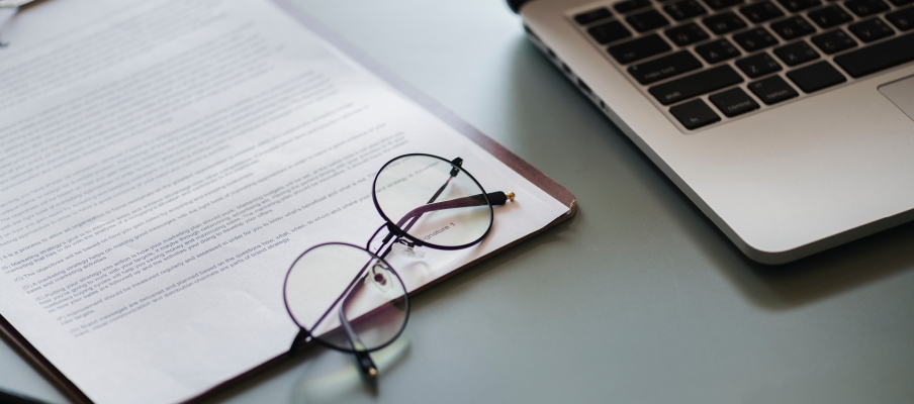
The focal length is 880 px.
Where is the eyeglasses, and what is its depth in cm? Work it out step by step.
Pixel: (364, 275)
Edges: (295, 347), (465, 170)
Span in the image = √((465 − 295)² + (347 − 170)²) = 245 px
Actual span ≈ 10.7 cm
Distance from the camera = focal length × actual span / span in the image = 880 × 10.7 / 245 = 38.4 cm
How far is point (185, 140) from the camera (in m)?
0.455
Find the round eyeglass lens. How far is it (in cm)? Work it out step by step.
Pixel: (346, 297)
Edges: (289, 271), (404, 325)
Span in the image = √((404 − 289)² + (325 − 271)²) = 127 px
Actual span ≈ 5.4 cm
Distance from the camera = focal length × actual span / span in the image = 880 × 5.4 / 127 = 37.4 cm
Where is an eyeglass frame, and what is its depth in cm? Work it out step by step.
Pixel: (381, 258)
Edges: (294, 350), (470, 175)
Span in the image = √((470 − 294)² + (350 − 175)²) = 248 px
Actual span ≈ 11.0 cm
Distance from the camera = focal length × actual span / span in the image = 880 × 11.0 / 248 = 39.0 cm
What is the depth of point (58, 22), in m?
0.531
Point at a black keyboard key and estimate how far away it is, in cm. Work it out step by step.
Pixel: (696, 84)
Edges: (651, 94), (738, 73)
Span in the image = √((738 − 651)² + (94 − 73)²) = 89 px
Actual span ≈ 4.5 cm
Distance from the camera = focal length × actual span / span in the image = 880 × 4.5 / 89 = 44.5 cm
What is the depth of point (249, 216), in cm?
41.2
